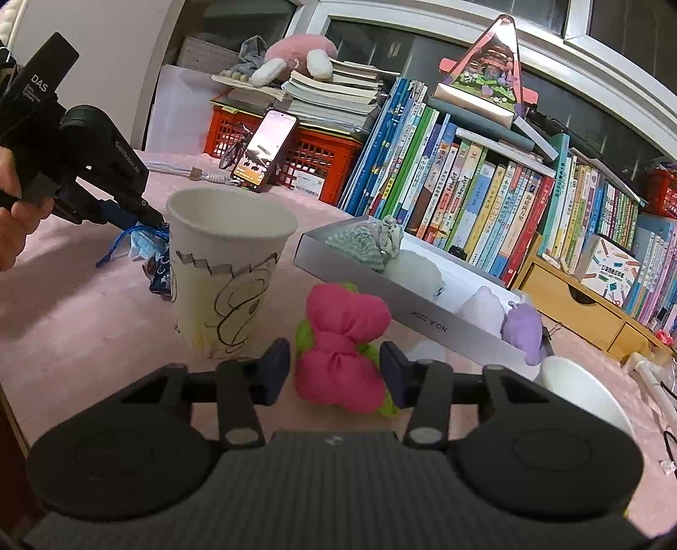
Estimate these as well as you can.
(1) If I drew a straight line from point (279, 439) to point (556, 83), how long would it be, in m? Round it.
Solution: Straight line: 0.85 m.
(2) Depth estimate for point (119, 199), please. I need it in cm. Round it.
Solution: Maybe 19 cm.
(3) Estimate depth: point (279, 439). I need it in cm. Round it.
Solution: It's roughly 5 cm from the lens.
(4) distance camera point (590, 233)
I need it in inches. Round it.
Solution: 18 in from the camera.
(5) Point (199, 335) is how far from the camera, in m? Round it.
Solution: Its depth is about 0.17 m.
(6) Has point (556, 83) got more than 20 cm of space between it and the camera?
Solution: Yes.
